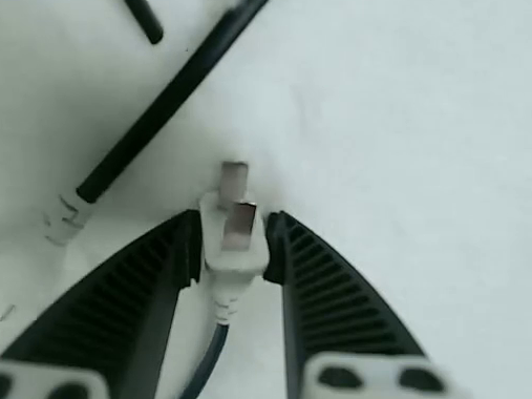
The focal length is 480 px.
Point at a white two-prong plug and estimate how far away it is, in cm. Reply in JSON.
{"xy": [234, 232], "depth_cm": 11.3}
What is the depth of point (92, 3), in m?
0.099
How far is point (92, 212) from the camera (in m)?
0.129
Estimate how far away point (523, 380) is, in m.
0.159
